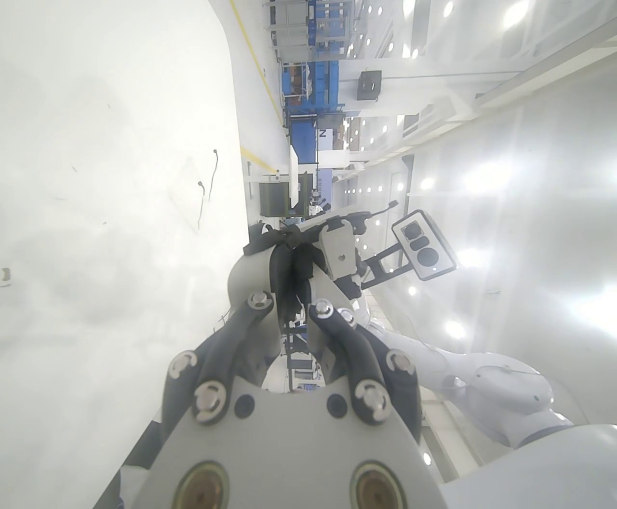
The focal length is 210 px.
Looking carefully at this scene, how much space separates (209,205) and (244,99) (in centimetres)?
304.1

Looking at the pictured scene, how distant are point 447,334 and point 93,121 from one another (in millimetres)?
5604

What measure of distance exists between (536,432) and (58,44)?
711 millimetres

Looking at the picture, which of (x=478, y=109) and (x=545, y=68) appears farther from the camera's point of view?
(x=478, y=109)

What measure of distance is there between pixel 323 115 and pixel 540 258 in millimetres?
5324

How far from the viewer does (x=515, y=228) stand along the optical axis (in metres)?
3.397

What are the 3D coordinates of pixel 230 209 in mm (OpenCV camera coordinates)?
(-160, -105, 519)

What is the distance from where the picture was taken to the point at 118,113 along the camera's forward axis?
0.220 meters

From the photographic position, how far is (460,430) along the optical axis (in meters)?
4.084

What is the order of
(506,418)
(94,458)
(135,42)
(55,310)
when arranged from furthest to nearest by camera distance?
(506,418) > (135,42) > (94,458) > (55,310)

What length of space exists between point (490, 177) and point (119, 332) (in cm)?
529.0

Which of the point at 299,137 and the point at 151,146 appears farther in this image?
the point at 299,137

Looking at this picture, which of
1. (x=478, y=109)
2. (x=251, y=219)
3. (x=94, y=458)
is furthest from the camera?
(x=478, y=109)

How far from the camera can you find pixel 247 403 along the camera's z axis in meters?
0.061

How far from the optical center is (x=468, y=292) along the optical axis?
4049mm

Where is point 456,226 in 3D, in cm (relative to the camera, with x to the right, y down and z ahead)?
(324.2, -53.8, 436.7)

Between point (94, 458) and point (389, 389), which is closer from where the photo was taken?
point (389, 389)

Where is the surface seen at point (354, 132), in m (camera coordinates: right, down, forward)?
(1.713, -3.579, 6.413)

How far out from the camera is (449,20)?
4288 millimetres

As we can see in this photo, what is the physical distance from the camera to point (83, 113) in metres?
0.186

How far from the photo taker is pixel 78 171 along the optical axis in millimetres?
181

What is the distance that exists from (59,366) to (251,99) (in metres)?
3.765

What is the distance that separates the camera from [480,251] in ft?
12.688
